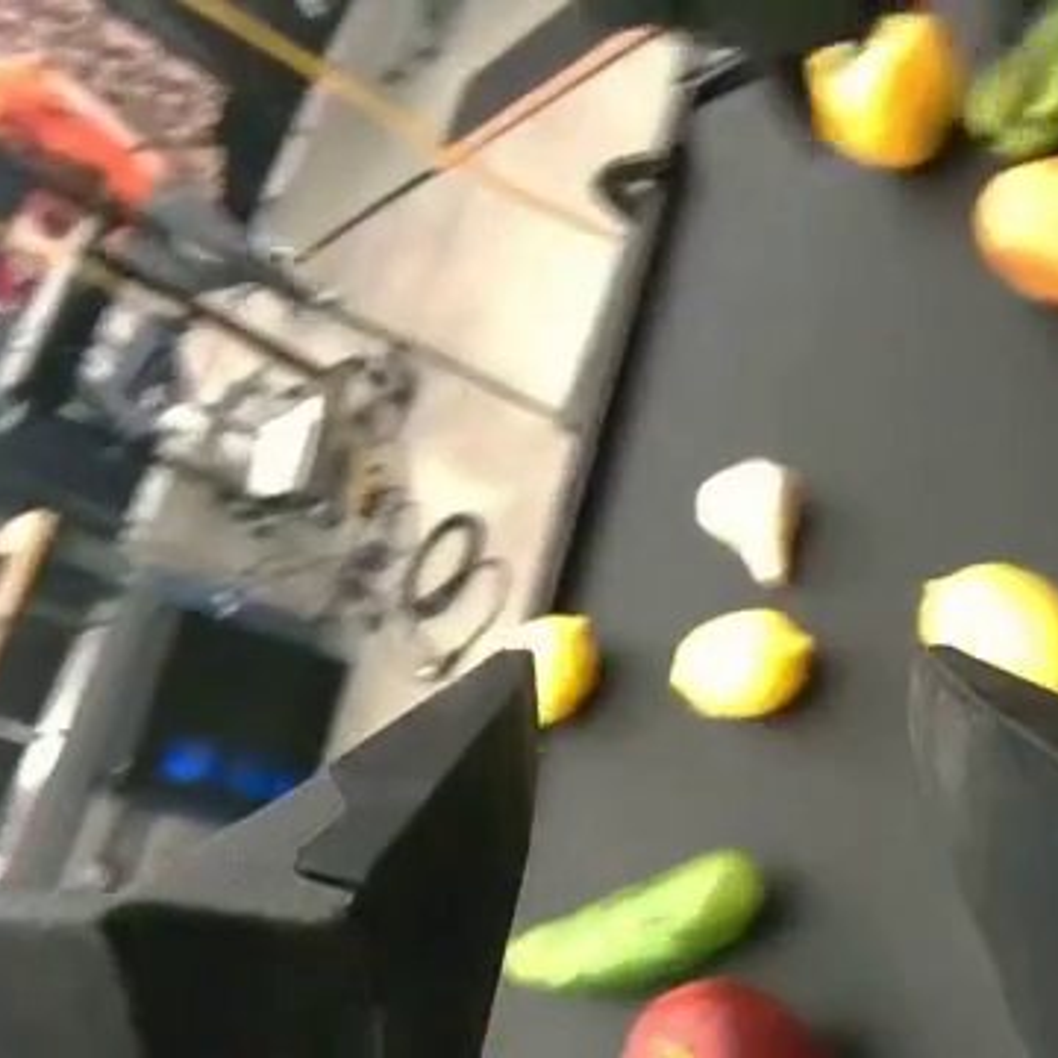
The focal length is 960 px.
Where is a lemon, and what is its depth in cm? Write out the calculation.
Position in the image: (745, 656)
Edges: (671, 664), (809, 664)
Size in pixels = 809 - 671 = 138 px
Physical size: about 7.0 cm
Depth = focal length * physical size / size in pixels = 960 * 7.0 / 138 = 48.7 cm
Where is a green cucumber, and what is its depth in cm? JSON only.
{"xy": [653, 930], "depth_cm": 43.2}
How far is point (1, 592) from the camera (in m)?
2.284
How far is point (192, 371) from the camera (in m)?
3.617
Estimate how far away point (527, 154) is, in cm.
325.0
